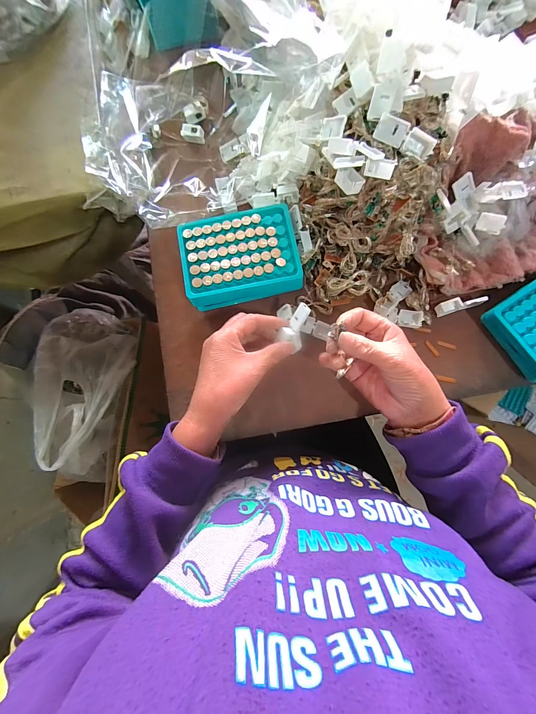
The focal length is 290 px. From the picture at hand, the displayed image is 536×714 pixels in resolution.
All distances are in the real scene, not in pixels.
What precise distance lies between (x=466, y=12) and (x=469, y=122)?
0.245 meters

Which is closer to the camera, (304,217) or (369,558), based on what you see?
(369,558)

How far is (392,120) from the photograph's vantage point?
0.260m

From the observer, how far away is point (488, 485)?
0.803 feet

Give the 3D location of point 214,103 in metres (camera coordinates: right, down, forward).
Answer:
(-0.075, -0.352, 0.398)

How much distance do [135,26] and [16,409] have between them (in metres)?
0.744

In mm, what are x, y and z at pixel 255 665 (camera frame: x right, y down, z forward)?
(-6, 148, 137)

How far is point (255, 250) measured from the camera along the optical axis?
0.324m

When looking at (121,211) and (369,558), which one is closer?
(369,558)

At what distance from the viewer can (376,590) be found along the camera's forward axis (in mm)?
176

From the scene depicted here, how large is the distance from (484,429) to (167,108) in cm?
54.0

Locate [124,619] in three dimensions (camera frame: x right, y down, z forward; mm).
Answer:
(-84, 155, 169)

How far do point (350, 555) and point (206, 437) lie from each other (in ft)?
0.464

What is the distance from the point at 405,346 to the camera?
10.54 inches

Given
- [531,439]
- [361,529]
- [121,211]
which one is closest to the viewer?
[361,529]

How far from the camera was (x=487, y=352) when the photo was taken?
34.4 centimetres

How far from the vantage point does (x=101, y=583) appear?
237 mm

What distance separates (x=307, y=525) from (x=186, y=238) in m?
0.314

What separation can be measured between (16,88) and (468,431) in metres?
0.660

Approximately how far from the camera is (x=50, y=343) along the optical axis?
569 mm

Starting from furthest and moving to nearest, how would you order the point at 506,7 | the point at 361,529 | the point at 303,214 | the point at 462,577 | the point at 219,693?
the point at 506,7 → the point at 303,214 → the point at 361,529 → the point at 462,577 → the point at 219,693

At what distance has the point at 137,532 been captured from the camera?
238mm

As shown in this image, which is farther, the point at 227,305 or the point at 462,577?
the point at 227,305
